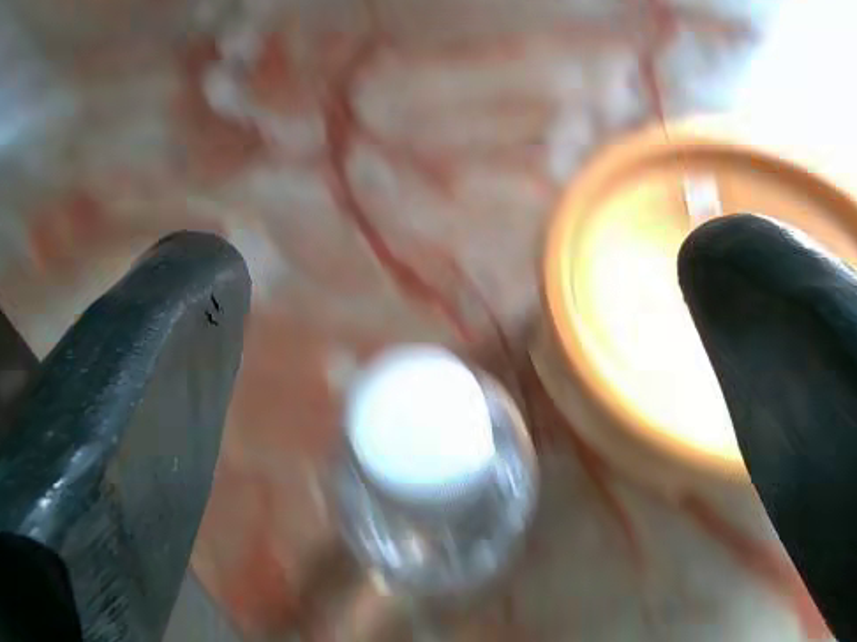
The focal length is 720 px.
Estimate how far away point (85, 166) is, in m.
0.333
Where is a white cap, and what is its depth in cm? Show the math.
Position in the image: (418, 415)
Endpoints: (348, 435), (488, 416)
Size in pixels = √((488 − 348)² + (435 − 416)²) = 141 px
Physical size ≈ 2.7 cm
Depth = focal length × physical size ÷ size in pixels = 720 × 2.7 ÷ 141 = 13.8 cm
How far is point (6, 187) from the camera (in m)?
0.332
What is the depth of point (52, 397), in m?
0.062
